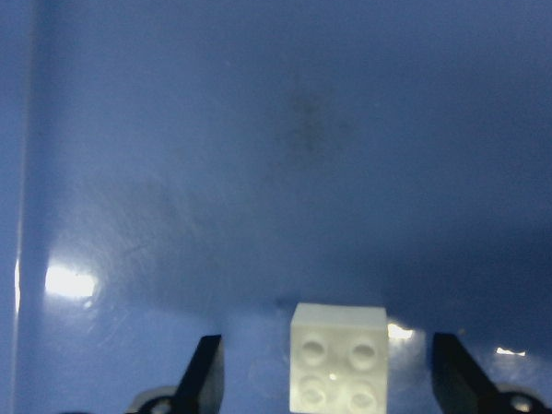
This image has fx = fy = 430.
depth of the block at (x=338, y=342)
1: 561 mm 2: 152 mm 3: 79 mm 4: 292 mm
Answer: 2
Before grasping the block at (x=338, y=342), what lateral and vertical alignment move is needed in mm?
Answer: 2 mm to the right and 6 mm up
